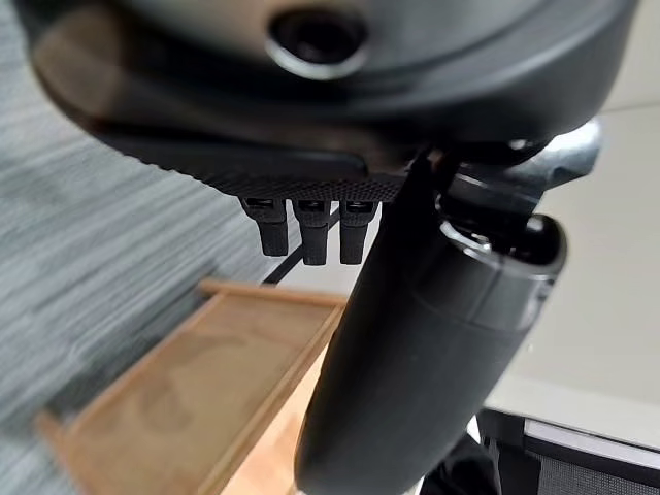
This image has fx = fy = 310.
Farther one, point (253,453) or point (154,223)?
point (154,223)

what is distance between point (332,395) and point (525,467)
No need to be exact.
86cm

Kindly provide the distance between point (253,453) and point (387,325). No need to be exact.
34cm

